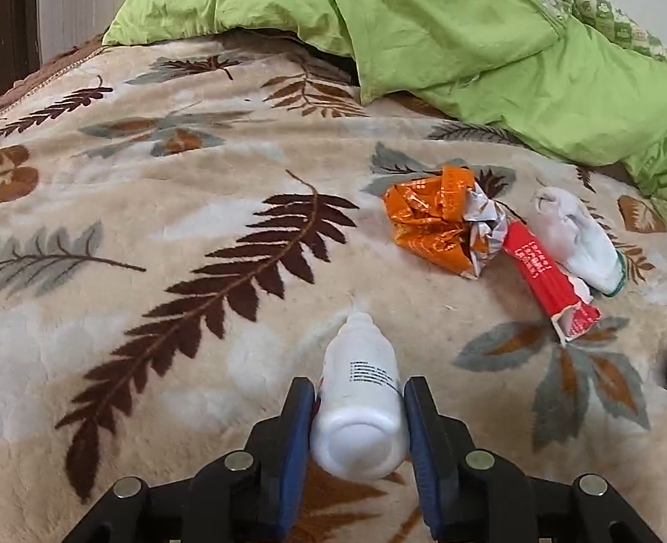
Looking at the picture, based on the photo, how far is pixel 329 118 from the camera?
1.182 ft

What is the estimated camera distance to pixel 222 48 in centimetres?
45.2

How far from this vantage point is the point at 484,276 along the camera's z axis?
9.64 inches

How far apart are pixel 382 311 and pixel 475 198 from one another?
87 mm

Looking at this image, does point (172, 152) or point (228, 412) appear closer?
point (228, 412)

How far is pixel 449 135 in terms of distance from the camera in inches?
15.92

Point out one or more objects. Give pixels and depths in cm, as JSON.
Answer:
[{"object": "white plastic bottle", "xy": [360, 404], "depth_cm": 9.8}, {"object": "crumpled orange foil wrapper", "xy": [438, 225], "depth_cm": 22.4}, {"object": "red packet", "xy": [549, 281], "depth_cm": 20.2}, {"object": "leaf-patterned blanket", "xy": [85, 312], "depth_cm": 16.3}, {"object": "rumpled green quilt", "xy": [411, 16], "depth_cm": 37.5}]

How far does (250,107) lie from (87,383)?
30.8cm

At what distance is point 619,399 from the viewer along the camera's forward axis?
0.615 feet

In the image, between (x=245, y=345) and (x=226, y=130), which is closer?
(x=245, y=345)

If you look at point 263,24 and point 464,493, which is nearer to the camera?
point 464,493

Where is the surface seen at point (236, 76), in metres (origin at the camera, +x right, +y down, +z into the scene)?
(-0.119, -0.234, 0.401)

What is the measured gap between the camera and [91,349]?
0.150 metres

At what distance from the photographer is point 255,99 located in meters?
0.370

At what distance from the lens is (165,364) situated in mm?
155

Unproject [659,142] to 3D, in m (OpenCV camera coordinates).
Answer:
(0.590, -0.250, 0.468)

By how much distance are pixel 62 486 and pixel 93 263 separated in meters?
0.124

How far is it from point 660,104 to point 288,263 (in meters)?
0.664
